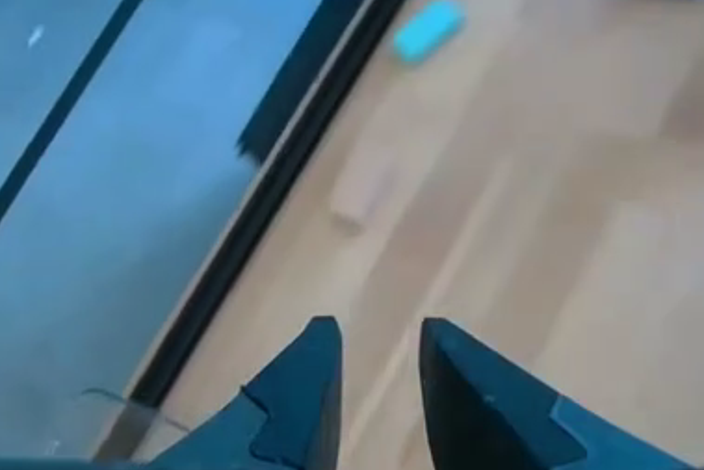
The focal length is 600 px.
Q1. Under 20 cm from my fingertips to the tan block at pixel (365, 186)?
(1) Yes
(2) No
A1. 2

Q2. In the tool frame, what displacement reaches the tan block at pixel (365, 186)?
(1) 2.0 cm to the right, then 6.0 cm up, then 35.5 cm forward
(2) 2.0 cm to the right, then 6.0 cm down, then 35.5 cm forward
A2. 2

